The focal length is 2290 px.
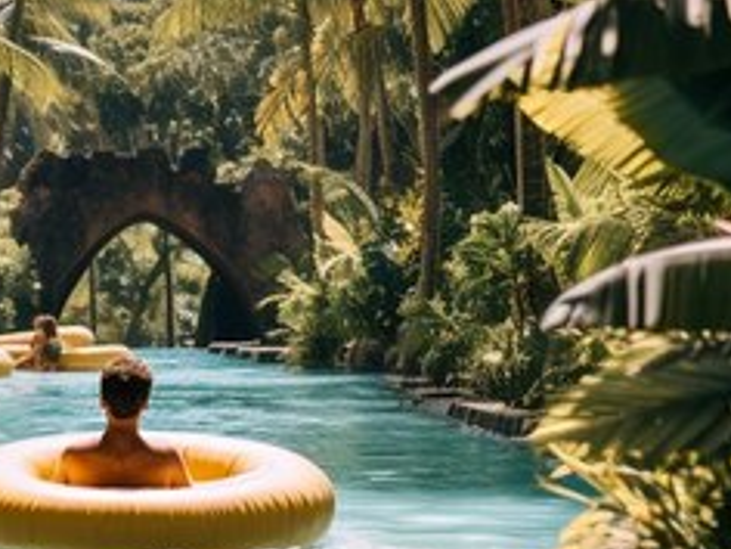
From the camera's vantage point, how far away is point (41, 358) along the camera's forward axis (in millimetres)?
35892

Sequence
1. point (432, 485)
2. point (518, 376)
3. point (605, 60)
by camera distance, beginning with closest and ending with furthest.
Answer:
point (605, 60) < point (432, 485) < point (518, 376)

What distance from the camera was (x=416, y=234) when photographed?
3565 centimetres

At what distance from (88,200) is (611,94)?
42151 mm

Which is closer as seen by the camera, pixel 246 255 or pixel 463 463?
pixel 463 463

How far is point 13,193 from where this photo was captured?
49985 mm

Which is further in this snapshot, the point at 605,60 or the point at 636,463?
the point at 636,463

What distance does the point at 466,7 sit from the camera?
3286 centimetres

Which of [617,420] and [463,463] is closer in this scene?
[617,420]

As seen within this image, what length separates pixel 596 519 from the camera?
9.65 meters

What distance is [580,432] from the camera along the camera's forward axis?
7.32 metres

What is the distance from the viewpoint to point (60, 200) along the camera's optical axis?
48.9 m

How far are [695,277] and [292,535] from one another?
4.43 m

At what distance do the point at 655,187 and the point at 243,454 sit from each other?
10.4 feet

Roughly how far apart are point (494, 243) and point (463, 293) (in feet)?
2.88

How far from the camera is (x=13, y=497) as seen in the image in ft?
37.5

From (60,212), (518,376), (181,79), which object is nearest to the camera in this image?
(518,376)

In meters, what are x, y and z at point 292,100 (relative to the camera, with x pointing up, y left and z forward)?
(3.59, 1.51, 47.70)

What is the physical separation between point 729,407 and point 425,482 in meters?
10.2

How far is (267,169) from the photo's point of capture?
163 feet

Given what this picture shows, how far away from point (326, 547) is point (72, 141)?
5650cm

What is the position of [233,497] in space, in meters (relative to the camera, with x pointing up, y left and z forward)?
(-1.10, 0.65, 11.28)

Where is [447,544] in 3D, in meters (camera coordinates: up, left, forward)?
(-1.58, -0.48, 13.46)
